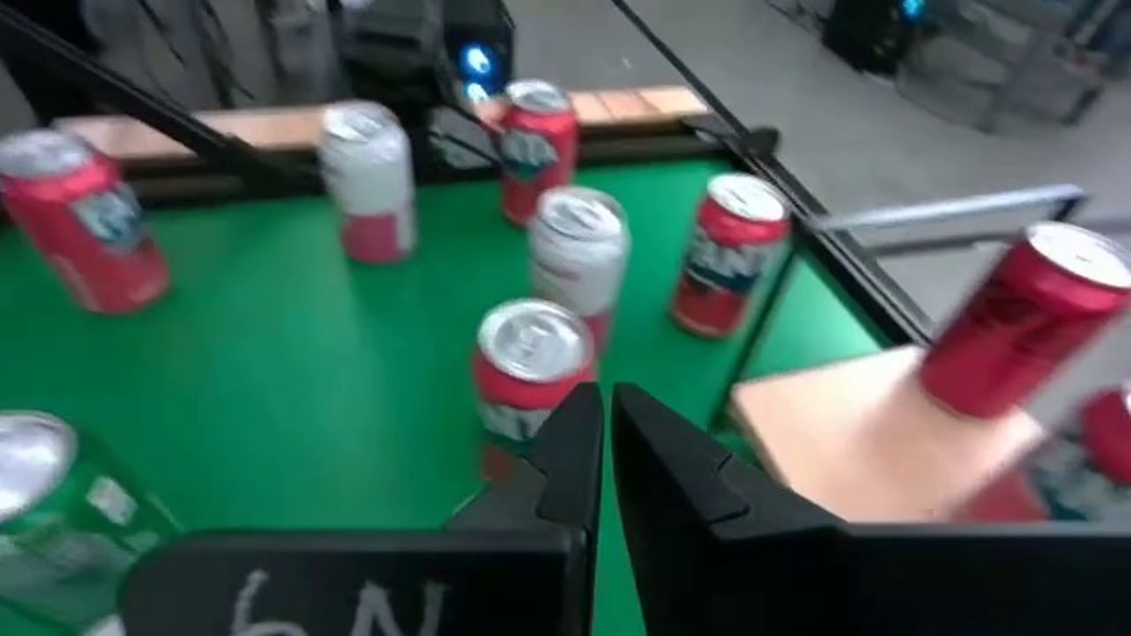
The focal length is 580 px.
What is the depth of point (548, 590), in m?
0.037
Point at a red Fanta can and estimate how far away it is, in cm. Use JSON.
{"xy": [539, 129], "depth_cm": 47.8}
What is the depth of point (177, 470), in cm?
35.5
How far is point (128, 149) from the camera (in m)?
0.583
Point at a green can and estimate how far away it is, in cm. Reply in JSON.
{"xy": [83, 522], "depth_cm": 23.0}
